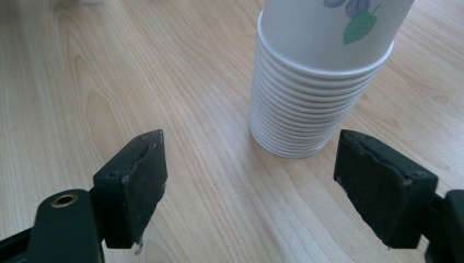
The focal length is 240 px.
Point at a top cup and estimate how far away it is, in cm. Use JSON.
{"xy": [329, 35], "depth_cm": 10.0}
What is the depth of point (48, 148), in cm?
20.3
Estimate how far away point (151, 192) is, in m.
0.081
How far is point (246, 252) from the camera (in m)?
0.159
